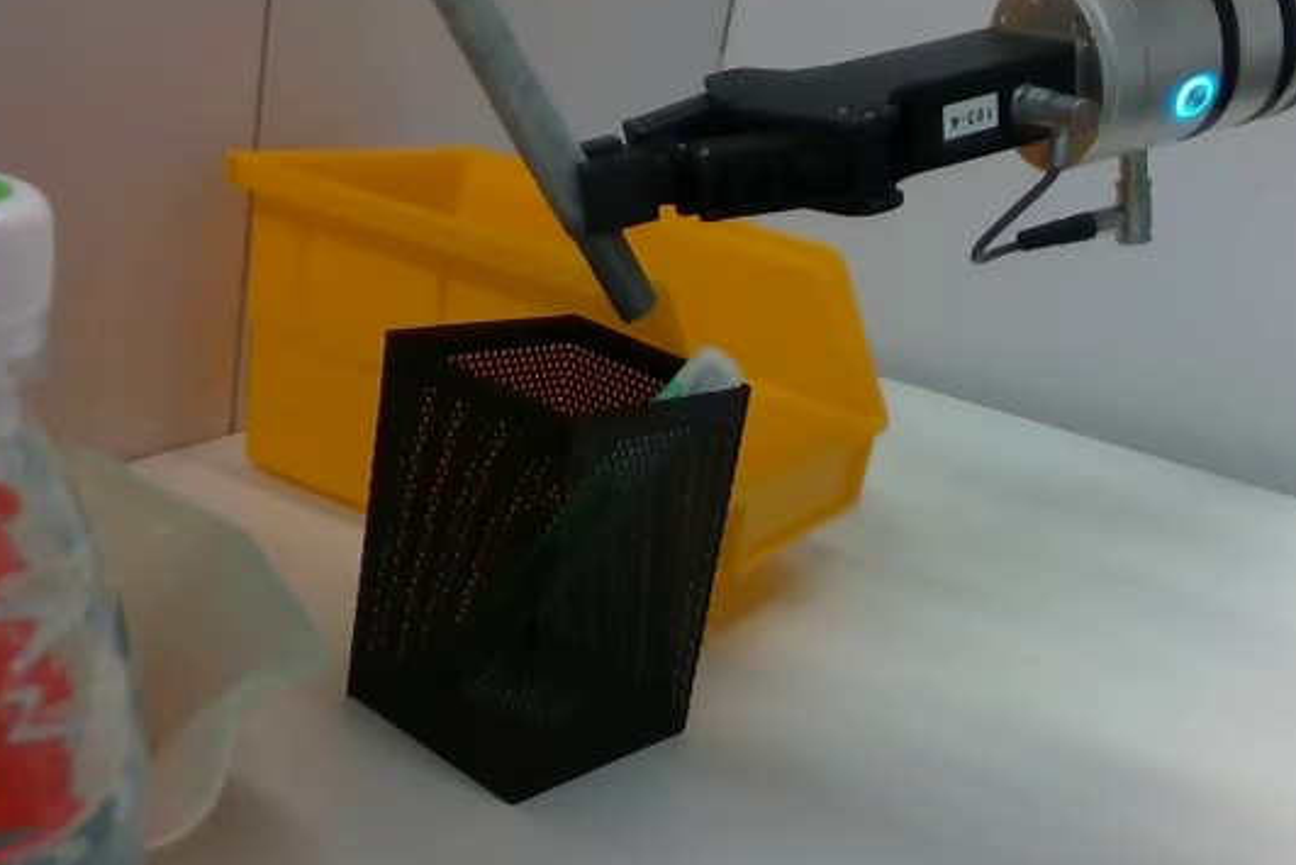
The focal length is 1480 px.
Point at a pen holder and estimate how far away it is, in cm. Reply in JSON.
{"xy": [549, 503], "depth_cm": 36.2}
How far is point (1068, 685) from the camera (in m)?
0.53
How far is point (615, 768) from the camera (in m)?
0.41
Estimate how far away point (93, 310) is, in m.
0.53
